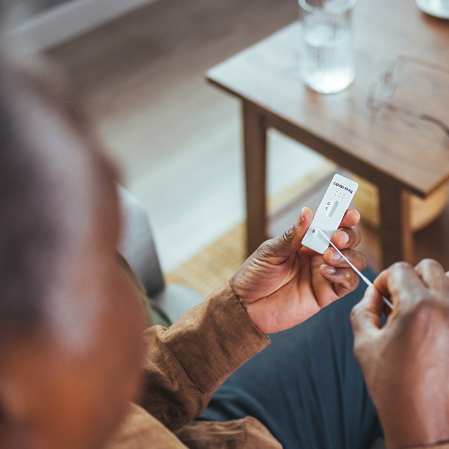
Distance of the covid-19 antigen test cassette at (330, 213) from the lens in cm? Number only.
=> 75.4
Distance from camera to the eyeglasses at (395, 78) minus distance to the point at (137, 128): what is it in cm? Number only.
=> -56.3
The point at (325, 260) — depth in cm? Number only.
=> 74.5
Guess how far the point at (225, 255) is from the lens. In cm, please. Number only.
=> 138.4
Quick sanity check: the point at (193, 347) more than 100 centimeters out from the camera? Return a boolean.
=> False
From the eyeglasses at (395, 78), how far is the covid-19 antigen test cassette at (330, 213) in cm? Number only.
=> 40.7
